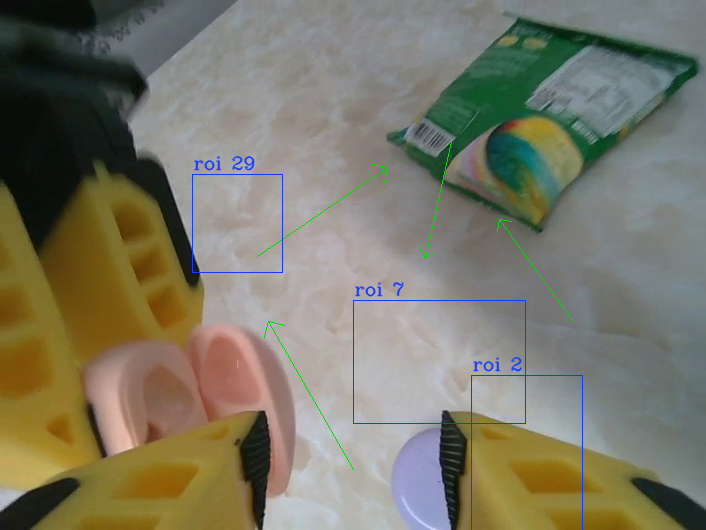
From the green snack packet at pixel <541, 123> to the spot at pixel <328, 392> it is 20.8 centimeters.
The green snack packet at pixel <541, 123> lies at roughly 26.4 centimeters from the camera.
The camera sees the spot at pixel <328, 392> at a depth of 25.6 centimeters.
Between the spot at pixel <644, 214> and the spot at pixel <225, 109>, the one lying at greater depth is the spot at pixel <225, 109>.
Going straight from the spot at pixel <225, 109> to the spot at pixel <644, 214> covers 39.4 centimeters.
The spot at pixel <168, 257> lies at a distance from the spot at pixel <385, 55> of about 35.9 centimeters.
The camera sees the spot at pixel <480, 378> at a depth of 23.0 centimeters.
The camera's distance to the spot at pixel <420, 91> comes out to 36.3 centimeters.
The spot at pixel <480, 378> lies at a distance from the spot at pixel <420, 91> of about 24.7 centimeters.
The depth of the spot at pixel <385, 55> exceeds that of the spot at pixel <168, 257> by 28.9 centimeters.
